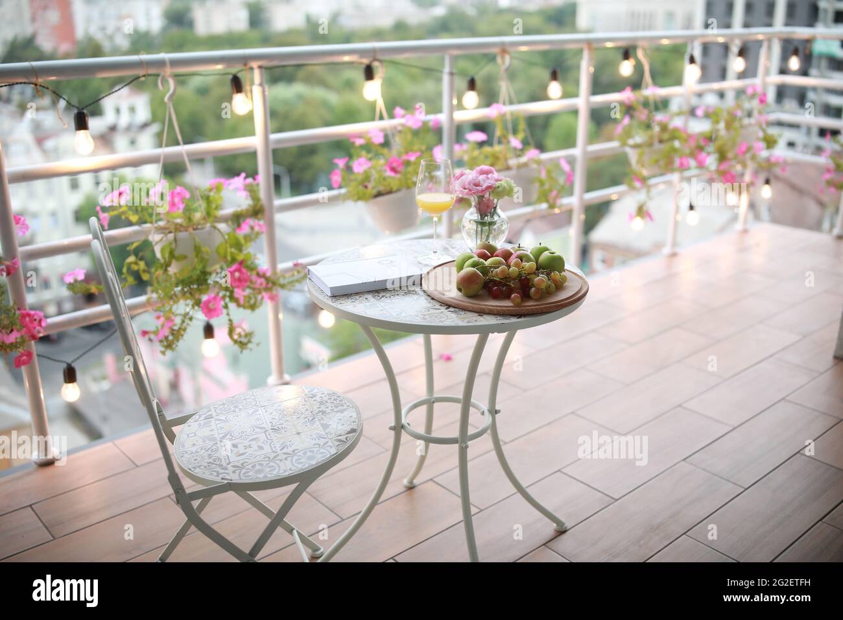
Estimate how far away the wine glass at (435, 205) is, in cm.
198.5
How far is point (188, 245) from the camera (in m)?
2.451
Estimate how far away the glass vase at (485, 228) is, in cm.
202.1
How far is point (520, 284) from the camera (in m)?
1.751
